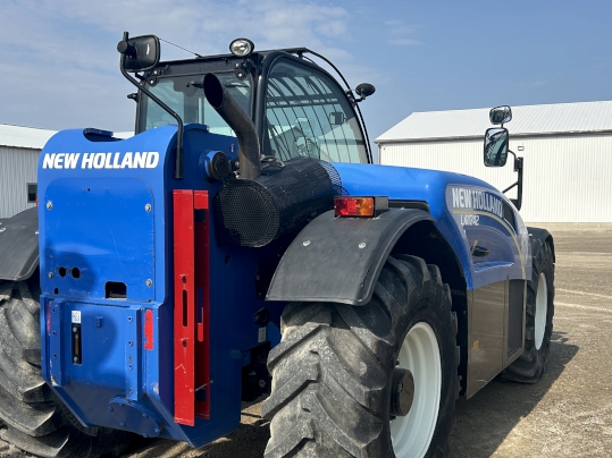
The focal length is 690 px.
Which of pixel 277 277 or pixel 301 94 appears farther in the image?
pixel 301 94

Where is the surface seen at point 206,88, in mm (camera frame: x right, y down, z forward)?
(-371, -523, 2663)

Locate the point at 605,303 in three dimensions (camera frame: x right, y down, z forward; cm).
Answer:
(456, 113, 1020)

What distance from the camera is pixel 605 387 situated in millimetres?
5447

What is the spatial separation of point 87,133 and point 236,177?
2.30 ft

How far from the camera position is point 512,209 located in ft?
17.0

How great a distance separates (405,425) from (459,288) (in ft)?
2.89

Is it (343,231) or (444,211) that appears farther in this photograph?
(444,211)

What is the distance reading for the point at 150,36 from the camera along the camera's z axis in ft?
9.93

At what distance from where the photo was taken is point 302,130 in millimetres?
4324

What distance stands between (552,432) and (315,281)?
2.51 metres

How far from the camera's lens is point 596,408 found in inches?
192

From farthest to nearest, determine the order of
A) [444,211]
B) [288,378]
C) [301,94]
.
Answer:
[301,94], [444,211], [288,378]

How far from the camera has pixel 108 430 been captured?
3774 mm

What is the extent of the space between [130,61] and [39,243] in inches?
38.1

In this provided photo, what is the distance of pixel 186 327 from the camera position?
2.89 metres

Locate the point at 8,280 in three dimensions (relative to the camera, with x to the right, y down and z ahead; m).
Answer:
(-1.43, 0.25, 3.47)

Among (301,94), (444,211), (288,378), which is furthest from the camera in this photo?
(301,94)

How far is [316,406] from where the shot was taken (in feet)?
8.95

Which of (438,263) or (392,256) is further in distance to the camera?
(438,263)

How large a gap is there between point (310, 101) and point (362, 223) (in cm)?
167

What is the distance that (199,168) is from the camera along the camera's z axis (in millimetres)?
3040

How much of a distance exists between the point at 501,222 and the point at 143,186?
105 inches
